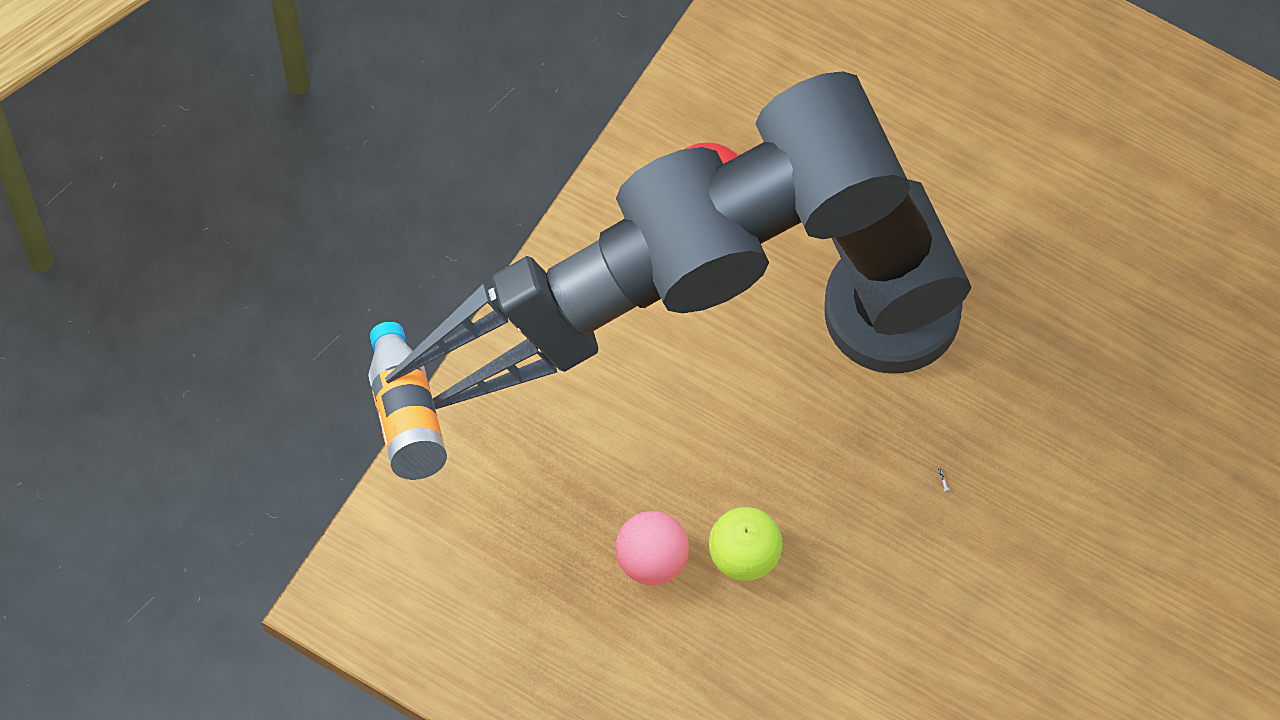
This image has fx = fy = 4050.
Estimate depth: the bottle seen at (405, 408). (in feet) 11.4 feet.
For this image, determine the depth of the ball seen at (652, 548). (in feet) 11.9 feet.
Estimate how far from the lens the spot at pixel (736, 557) is. (in feet) 11.9 feet.
Give me the range from the camera to the spot at pixel (1271, 31). (in feet) 16.2 feet.
Please report the distance between the lens and the spot at pixel (843, 347). (in feet) 12.3 feet.
Which of the spot at pixel (65, 241) and the spot at pixel (632, 247) is at the front, depth-wise? The spot at pixel (632, 247).
